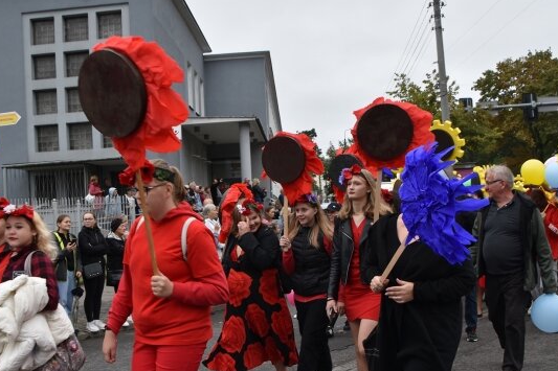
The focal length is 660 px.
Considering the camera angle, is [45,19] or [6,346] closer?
[6,346]

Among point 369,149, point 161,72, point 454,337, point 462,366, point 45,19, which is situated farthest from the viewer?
point 45,19

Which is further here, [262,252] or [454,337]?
[262,252]

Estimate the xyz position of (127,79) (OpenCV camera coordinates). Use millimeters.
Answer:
(-760, -529, 3289)

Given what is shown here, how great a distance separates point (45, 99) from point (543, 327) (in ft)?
63.9

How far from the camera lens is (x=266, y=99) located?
116 ft

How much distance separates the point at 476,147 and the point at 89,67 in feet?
107

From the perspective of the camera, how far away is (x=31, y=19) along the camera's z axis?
73.8 ft

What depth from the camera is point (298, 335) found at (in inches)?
347

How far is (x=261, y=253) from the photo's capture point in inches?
219

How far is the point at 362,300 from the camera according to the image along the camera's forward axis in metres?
5.16

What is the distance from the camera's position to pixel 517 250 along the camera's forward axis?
20.4 feet

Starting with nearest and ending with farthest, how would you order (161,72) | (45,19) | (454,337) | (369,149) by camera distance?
(161,72) < (454,337) < (369,149) < (45,19)

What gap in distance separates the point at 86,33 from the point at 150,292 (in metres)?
20.6

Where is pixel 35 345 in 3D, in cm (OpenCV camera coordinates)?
(-149, 98, 391)

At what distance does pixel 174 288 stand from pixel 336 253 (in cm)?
217

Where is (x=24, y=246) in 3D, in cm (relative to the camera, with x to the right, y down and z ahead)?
(-169, 40, 427)

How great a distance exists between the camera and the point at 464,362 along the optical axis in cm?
701

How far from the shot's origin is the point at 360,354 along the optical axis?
16.9ft

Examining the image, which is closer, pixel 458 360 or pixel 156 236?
pixel 156 236

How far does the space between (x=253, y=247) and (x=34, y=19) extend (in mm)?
19805

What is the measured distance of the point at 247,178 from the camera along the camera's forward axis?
24536 millimetres

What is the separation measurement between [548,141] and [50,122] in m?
33.0
